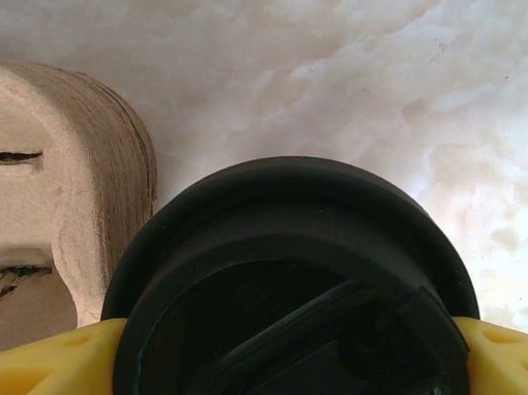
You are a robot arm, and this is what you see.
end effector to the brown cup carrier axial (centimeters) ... 6.8
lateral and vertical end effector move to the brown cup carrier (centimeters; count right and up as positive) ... -9.7, 0.4
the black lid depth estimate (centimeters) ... 7.8
